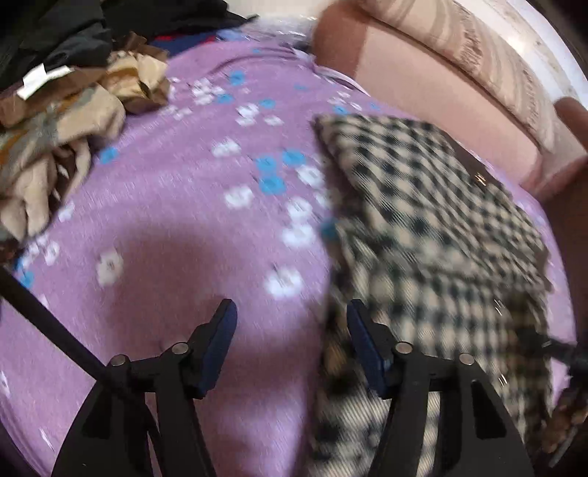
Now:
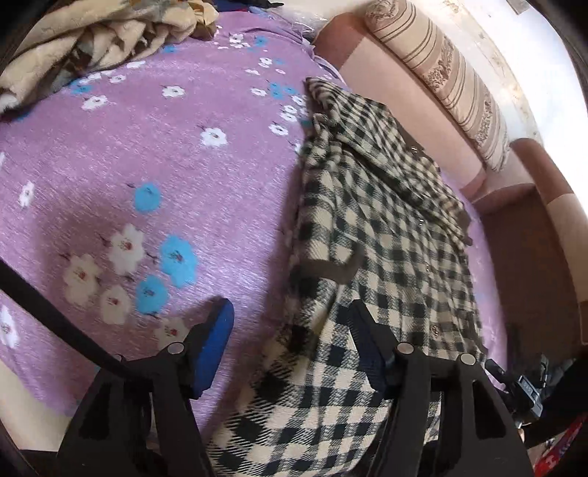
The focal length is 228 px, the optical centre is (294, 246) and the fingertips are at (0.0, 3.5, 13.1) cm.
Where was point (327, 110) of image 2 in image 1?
[360, 204]
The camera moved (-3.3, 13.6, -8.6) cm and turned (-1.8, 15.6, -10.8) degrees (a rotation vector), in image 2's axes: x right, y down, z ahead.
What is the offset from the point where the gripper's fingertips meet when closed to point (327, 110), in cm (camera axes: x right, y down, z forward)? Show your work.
Same point in image 1: (360, 204)
Lens distortion: too large to triangulate
Depth by eye ~ 23.6 cm
Right of the camera ~ 4.1 cm
Down from the camera ~ -16.2 cm
From the fingertips = (right, down, depth) - fingertips = (4.1, -16.2, 23.6) - (0.0, 3.5, 13.1) = (4.1, -19.7, 10.5) cm
Would closing now pinch that exact spot? no
